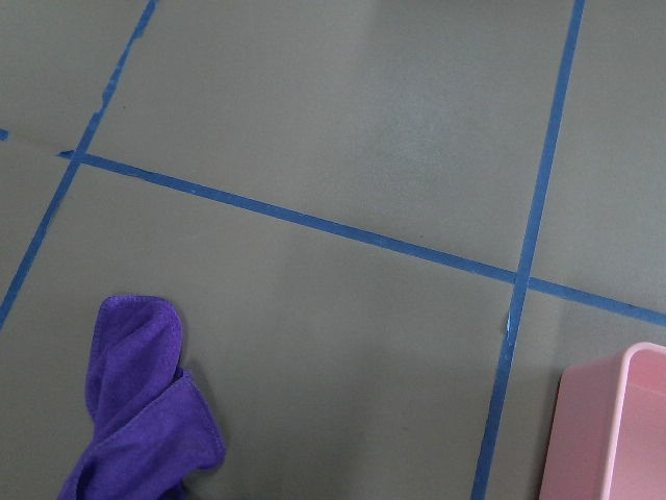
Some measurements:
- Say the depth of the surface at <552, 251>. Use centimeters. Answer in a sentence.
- Relative to the camera, the surface at <552, 251> sits at a depth of 40.1 cm.
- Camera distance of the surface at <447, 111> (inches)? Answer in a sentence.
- Along the camera's viewing axis, the surface at <447, 111> is 17.2 in out.
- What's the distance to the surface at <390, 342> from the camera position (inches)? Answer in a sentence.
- The distance from the camera to the surface at <390, 342> is 15.2 in.
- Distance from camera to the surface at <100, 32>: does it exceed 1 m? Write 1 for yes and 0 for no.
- 0
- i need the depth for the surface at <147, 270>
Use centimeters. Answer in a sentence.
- Measured from the camera, the surface at <147, 270> is 40.7 cm away.
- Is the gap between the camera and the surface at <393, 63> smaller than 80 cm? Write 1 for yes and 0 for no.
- 1
